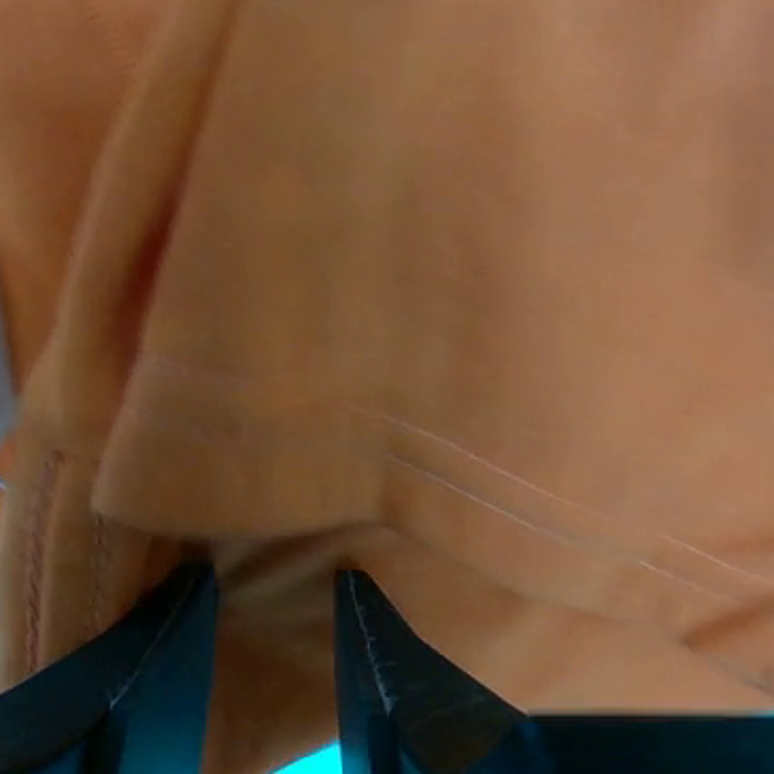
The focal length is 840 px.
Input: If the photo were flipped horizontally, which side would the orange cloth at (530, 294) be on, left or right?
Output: Left.
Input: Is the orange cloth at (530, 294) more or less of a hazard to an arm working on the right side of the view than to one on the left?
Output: More.
